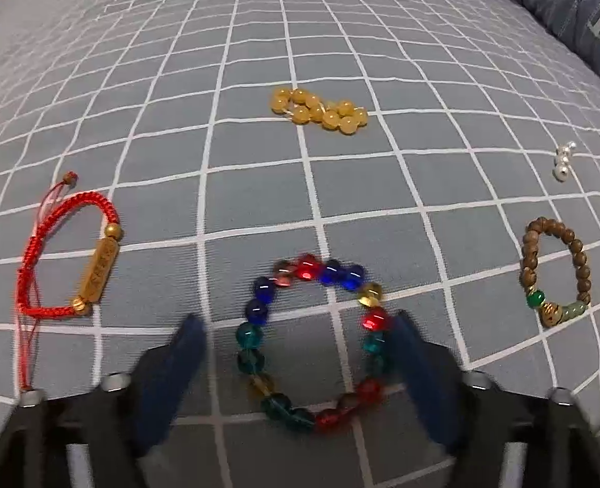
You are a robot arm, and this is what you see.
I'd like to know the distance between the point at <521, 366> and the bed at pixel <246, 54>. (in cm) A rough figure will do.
26 cm
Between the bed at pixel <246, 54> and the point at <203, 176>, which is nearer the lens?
The point at <203, 176>
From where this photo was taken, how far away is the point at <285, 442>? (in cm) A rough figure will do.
10 cm
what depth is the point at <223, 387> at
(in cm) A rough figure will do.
10 cm
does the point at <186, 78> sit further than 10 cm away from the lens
Yes
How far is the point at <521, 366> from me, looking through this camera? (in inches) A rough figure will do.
4 in
